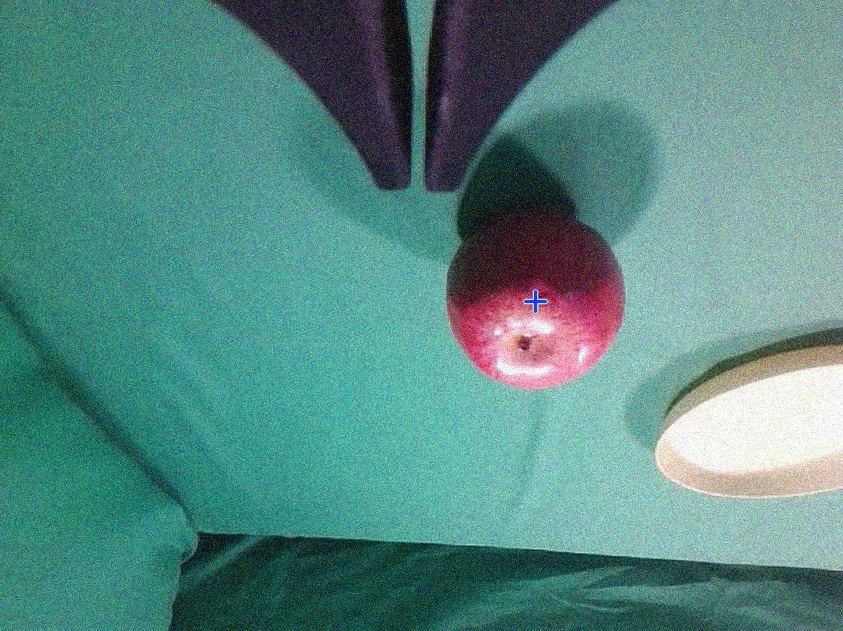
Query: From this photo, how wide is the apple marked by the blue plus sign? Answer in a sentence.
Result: I'd put it at 7.6 cm.
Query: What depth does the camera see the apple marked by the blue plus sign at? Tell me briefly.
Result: Looks like 26.4 cm.
